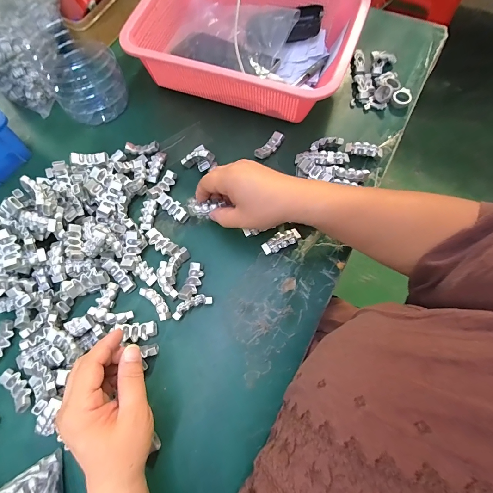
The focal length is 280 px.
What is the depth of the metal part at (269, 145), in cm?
39.8
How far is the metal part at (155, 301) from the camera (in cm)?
32.9
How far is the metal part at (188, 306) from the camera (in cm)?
32.7
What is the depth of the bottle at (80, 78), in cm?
41.2
